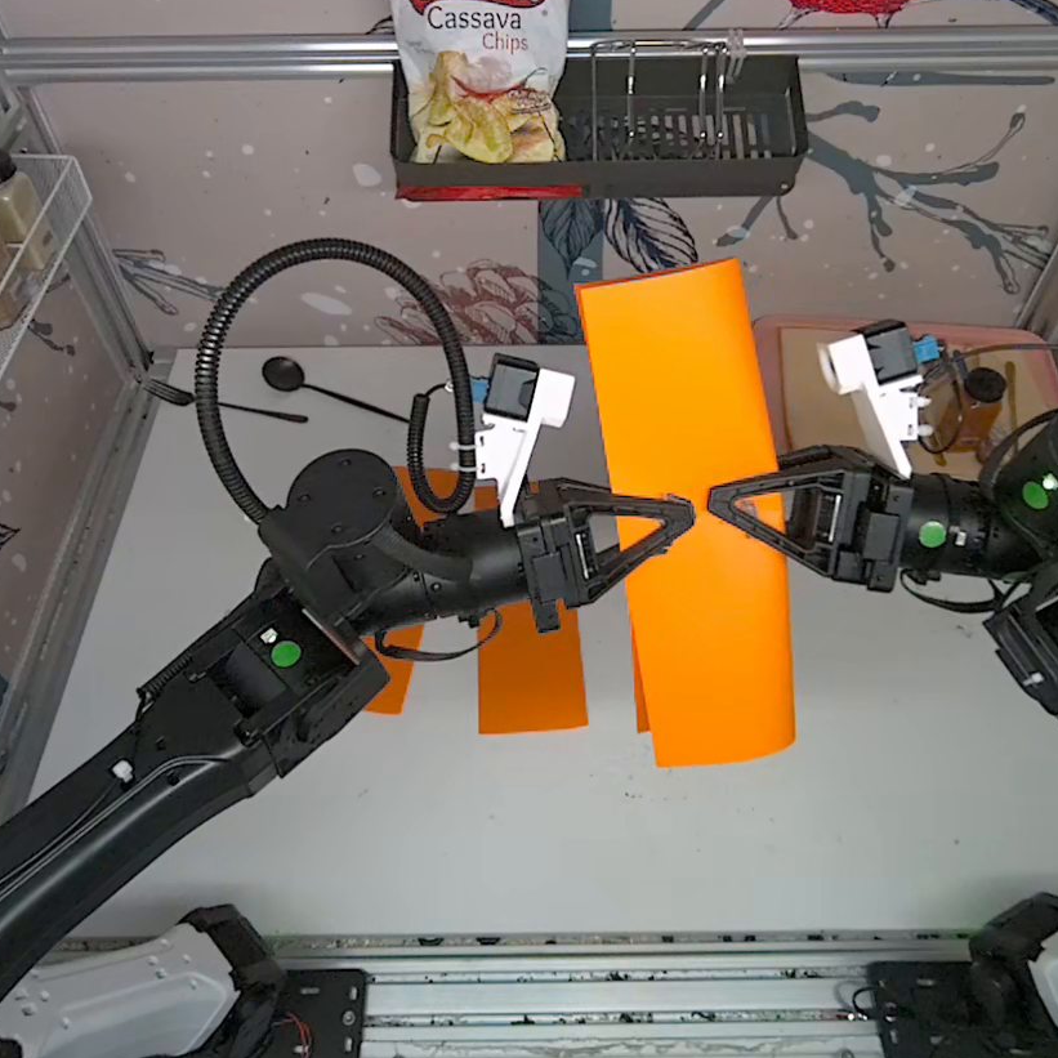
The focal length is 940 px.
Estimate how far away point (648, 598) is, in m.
0.562
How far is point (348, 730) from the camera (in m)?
0.521
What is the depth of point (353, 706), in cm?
51.0
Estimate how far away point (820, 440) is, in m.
1.119
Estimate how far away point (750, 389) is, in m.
0.532
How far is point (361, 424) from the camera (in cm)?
116.2
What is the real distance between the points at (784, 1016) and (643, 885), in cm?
14.9
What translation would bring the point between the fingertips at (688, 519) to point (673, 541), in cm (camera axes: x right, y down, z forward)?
-0.9, 1.3, 0.3
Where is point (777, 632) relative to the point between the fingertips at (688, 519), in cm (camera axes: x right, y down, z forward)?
5.6, 6.9, 1.3
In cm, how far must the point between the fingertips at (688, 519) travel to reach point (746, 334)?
11.3
